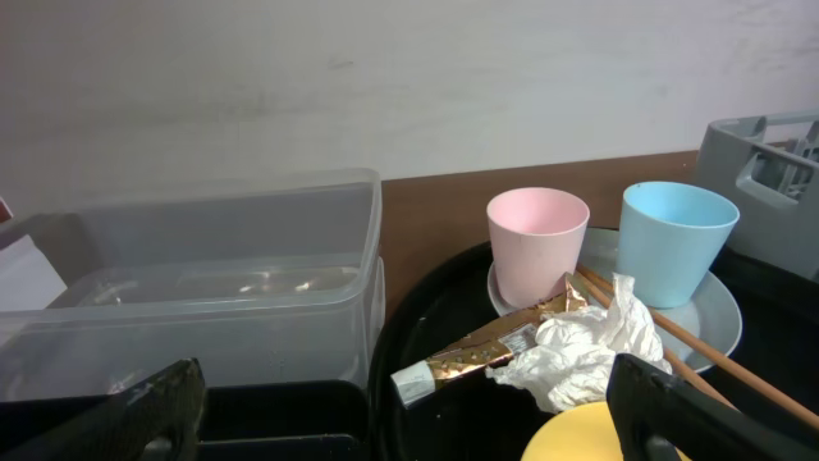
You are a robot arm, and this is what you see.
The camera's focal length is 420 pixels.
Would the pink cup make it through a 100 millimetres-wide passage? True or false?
True.
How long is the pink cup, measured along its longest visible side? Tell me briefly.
96 millimetres or so.
